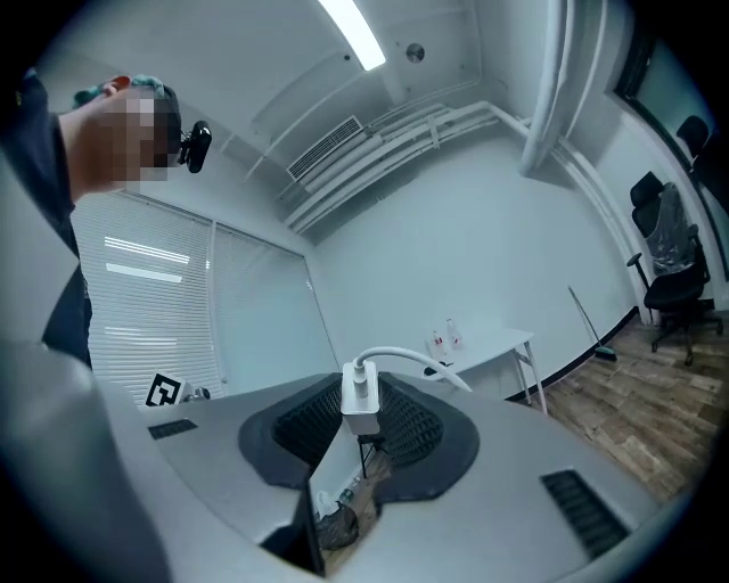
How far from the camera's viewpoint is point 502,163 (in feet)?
4.638

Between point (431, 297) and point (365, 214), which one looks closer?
point (431, 297)

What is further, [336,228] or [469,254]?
[336,228]

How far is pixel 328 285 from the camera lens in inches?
83.93

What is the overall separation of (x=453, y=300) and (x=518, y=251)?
2.691ft

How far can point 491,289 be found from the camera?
1387 millimetres

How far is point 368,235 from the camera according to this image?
201.9 centimetres

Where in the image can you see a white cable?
(399, 351)

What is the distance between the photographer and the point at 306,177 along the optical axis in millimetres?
1659

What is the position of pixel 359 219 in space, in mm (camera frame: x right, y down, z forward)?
(-54, -852, 2118)

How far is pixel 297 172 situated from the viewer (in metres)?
1.559

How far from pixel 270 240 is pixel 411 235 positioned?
1.500 metres

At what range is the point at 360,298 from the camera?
75.81 inches

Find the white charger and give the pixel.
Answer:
(361, 408)

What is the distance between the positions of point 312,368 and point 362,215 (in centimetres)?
182.5

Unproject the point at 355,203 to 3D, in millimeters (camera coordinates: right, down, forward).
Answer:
(-103, -1113, 2187)

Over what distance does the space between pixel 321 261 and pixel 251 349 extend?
1478mm

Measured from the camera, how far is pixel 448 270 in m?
1.584
